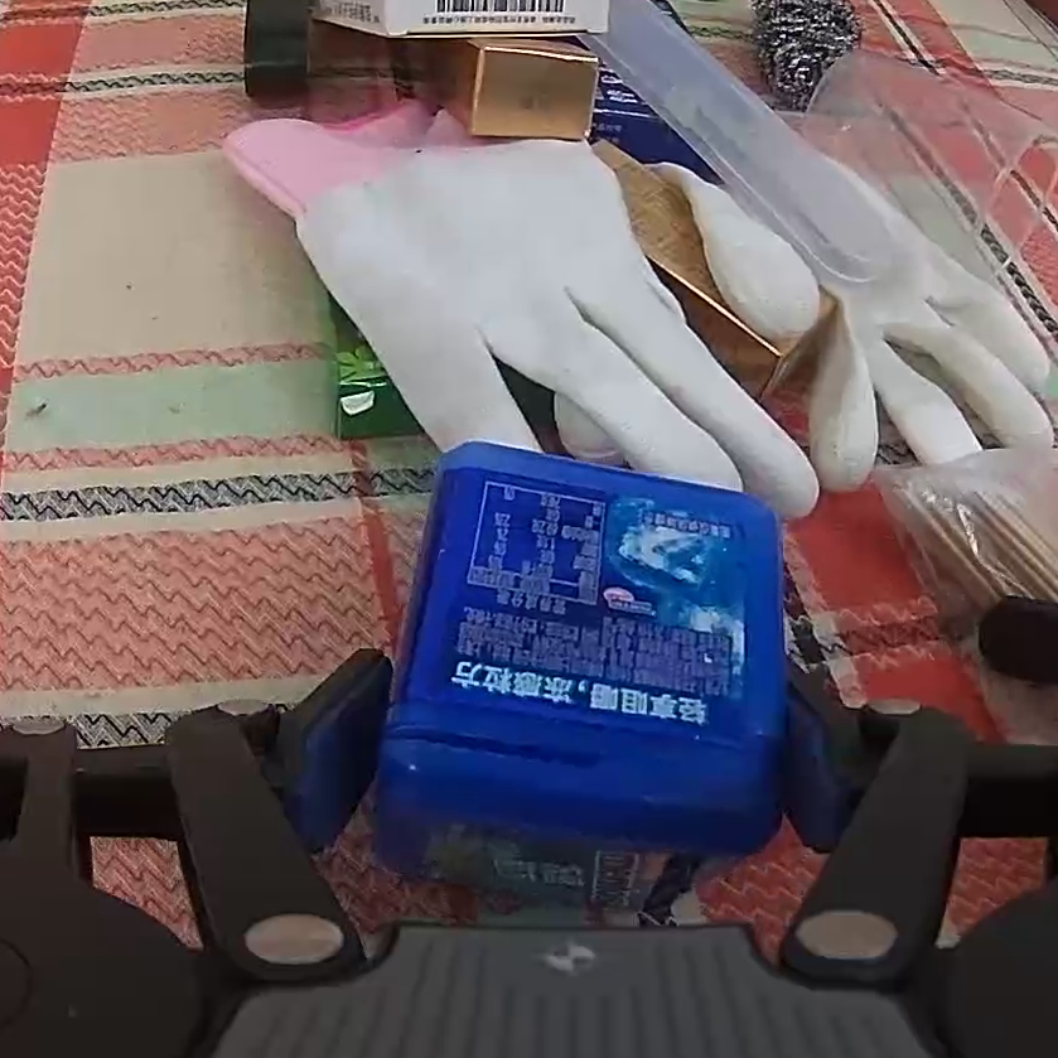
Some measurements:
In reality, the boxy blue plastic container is 5.0 cm wide.
